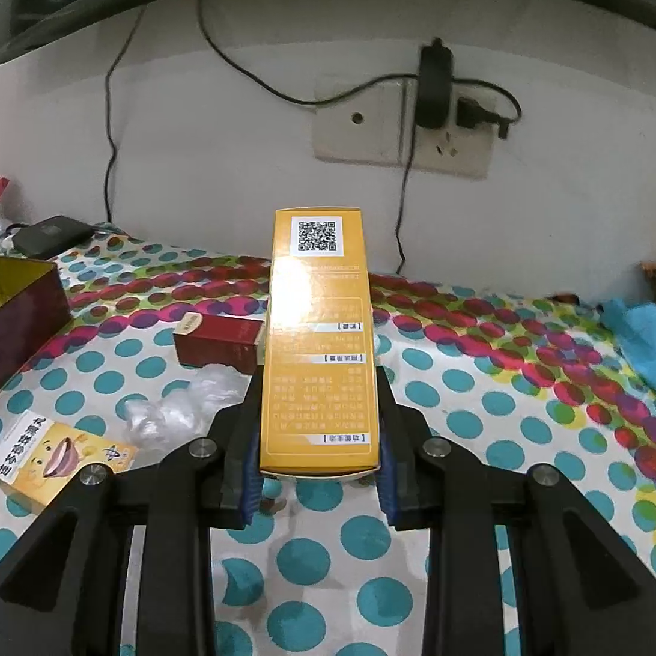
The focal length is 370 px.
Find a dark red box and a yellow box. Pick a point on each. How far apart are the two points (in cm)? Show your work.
Dark red box: pixel (205, 340), depth ≈ 23.8 cm
Yellow box: pixel (318, 421), depth ≈ 8.9 cm
Gap across the image ≈ 7.6 cm
Depth gap = 23.8 - 8.9 = 14.9 cm
Straight-line distance = √(gap across the image² + depth gap²) = √(7.6² + 14.9²) = 16.7 cm
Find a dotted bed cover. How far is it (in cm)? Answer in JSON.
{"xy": [522, 380], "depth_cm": 23.9}
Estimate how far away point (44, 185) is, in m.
0.484
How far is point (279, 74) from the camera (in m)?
0.329
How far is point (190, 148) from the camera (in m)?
0.391
